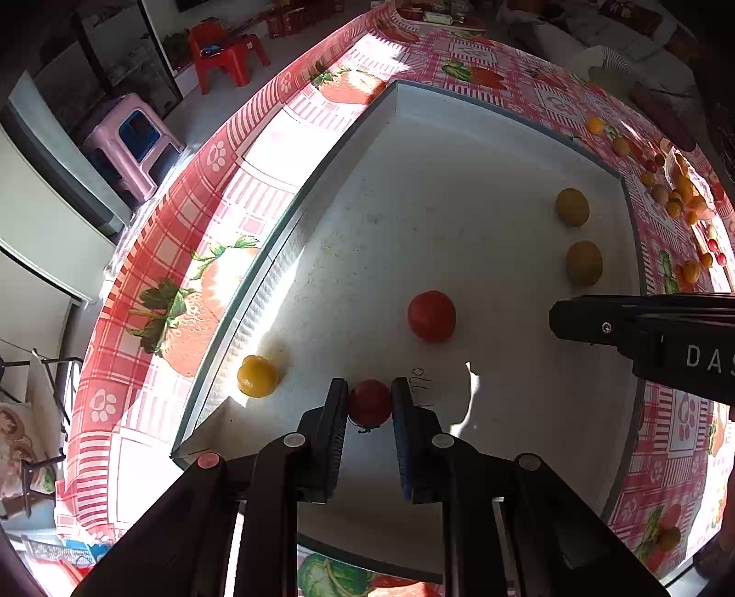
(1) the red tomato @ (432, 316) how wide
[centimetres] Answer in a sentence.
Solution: The real-world width of the red tomato @ (432, 316) is close to 2.2 cm.
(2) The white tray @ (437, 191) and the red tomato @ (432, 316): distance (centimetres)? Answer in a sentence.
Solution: A straight line from the white tray @ (437, 191) to the red tomato @ (432, 316) would be 9.3 cm long.
